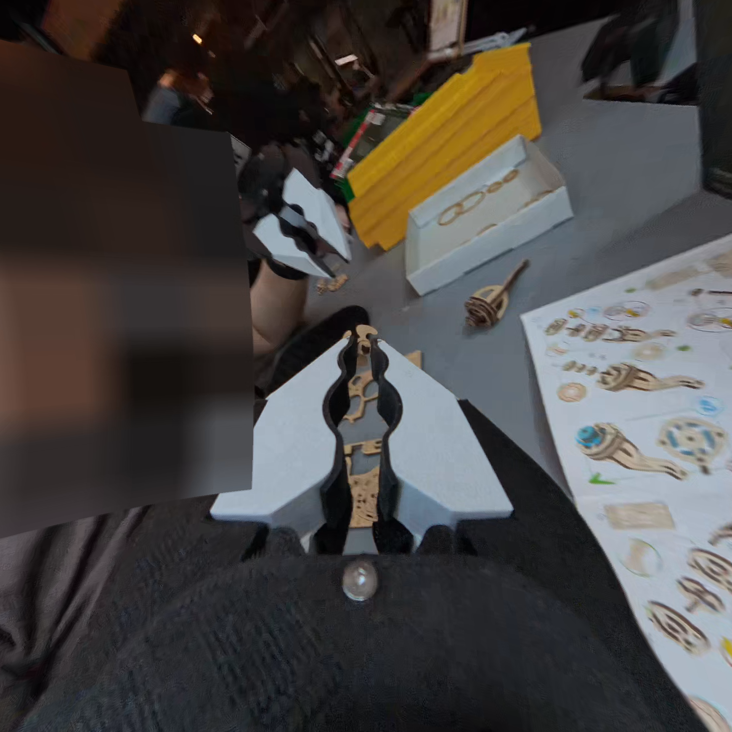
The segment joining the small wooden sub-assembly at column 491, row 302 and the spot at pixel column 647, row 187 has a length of 16 cm.
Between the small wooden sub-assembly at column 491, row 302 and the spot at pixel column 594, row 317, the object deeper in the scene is the small wooden sub-assembly at column 491, row 302.
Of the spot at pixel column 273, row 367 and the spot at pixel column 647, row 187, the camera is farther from the spot at pixel column 273, row 367.
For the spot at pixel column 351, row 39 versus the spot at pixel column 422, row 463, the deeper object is the spot at pixel column 351, row 39.
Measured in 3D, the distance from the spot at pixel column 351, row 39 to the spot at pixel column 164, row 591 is 637 cm.
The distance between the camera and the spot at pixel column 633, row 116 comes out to 33 cm.
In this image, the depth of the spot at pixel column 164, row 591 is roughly 5 cm.
